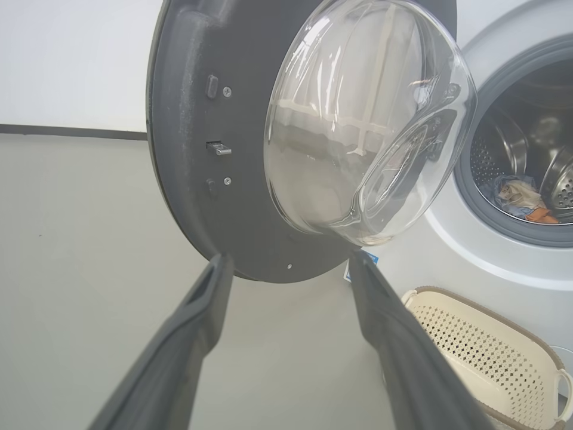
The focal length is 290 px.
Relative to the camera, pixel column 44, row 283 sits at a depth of 64.2 cm.
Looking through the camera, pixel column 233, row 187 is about 26.2 cm away.
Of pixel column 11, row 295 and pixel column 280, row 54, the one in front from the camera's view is pixel column 280, row 54.
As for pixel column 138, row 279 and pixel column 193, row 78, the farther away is pixel column 138, row 279.
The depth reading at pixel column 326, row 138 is 25.3 cm.
